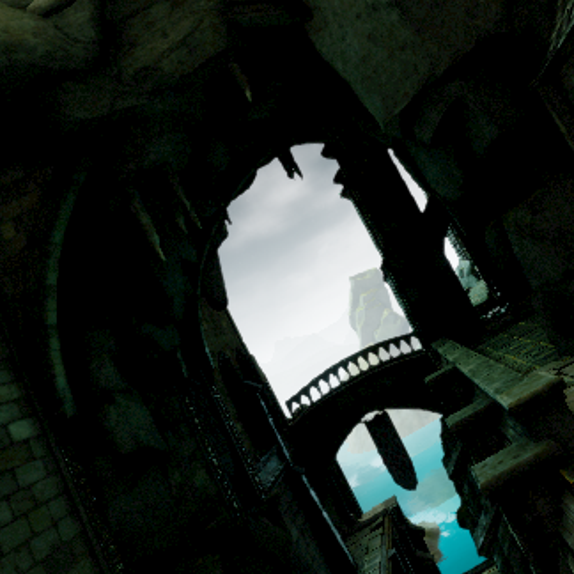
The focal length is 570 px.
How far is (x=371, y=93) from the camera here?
13.3 metres

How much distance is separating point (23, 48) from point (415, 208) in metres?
17.7

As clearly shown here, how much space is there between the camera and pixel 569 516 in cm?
721

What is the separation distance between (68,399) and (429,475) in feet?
215

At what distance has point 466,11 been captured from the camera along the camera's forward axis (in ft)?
36.4

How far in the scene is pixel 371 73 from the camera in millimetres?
13065

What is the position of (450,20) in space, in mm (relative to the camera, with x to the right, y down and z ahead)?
(3585, -5790, 11280)

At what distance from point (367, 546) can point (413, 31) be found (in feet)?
87.5

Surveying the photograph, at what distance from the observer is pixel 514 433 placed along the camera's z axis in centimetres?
1026

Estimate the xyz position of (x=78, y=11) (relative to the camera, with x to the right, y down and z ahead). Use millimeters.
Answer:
(-4685, -6449, 13462)

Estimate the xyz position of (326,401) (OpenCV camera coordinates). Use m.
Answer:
(2.58, 6.19, 32.65)

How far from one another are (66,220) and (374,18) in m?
8.81

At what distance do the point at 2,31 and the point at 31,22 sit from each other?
0.75 m

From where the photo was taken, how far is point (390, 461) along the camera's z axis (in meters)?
35.9

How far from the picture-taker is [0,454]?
490 inches

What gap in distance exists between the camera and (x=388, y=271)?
26215mm

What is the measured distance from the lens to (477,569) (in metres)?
21.4
